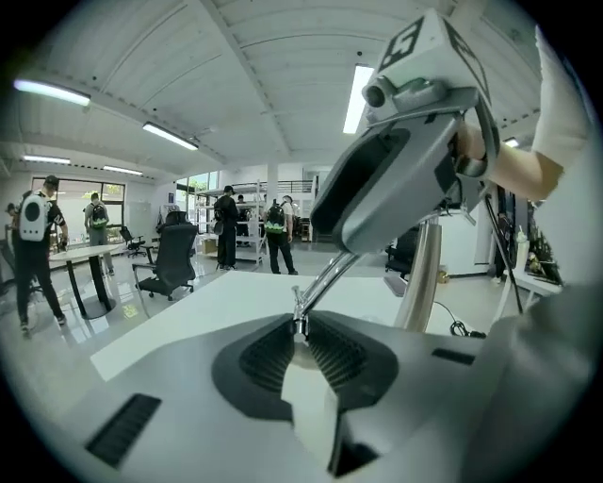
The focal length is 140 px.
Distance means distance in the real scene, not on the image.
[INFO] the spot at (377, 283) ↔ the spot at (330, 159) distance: 3.51 metres
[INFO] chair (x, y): (172, 264)
